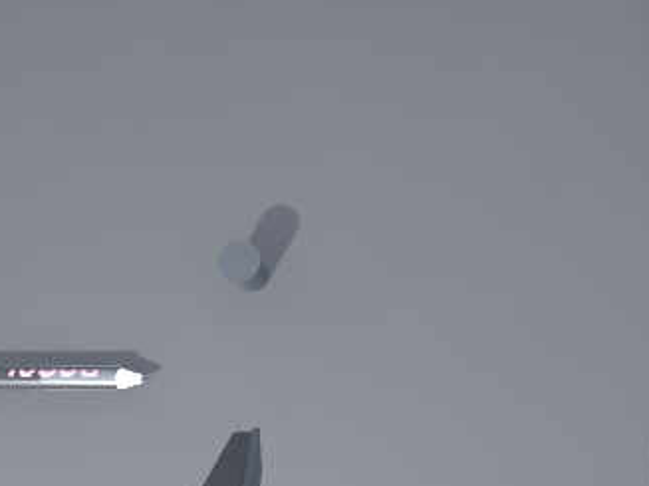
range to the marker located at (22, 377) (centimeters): 35
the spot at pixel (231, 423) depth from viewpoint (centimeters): 34
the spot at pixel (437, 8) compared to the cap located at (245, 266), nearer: cap located at (245, 266)
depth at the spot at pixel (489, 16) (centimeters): 39
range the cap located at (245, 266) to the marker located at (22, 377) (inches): 5
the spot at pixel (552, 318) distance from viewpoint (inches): 13
